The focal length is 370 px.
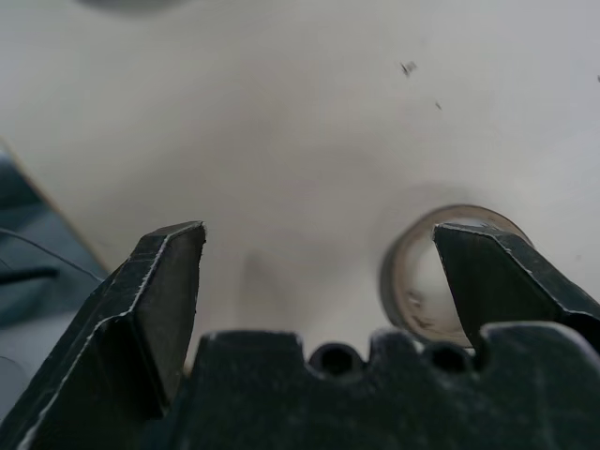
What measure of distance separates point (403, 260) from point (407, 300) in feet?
0.049

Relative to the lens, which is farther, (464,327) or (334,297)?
(334,297)

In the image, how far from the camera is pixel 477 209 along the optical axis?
14.5 cm

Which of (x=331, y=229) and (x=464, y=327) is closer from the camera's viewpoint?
(x=464, y=327)

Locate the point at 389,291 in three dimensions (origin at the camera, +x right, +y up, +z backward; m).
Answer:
(0.034, -0.024, -0.137)

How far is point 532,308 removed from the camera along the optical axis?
0.215 ft

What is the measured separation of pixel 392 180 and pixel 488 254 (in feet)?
0.245

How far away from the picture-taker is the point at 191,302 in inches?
3.53

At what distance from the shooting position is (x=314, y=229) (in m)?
0.143

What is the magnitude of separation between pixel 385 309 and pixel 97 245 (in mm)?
110

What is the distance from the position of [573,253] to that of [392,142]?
82 mm

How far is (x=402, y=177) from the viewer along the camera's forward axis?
0.150 metres

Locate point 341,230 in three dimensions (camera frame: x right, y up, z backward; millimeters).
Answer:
(17, -2, -143)

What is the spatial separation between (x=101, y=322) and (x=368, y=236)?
104 mm

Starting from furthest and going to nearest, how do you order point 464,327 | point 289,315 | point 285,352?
1. point 289,315
2. point 464,327
3. point 285,352

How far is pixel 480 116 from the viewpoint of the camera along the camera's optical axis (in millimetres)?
159

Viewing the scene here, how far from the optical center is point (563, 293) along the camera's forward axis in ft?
0.206

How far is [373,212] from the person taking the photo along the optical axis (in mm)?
145

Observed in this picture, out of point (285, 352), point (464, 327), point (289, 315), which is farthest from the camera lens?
point (289, 315)

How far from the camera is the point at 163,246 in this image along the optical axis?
0.247 feet

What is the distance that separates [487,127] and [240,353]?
0.491 ft

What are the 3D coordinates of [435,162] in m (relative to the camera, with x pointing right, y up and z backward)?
(0.057, 0.026, -0.152)

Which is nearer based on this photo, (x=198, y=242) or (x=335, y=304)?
(x=198, y=242)
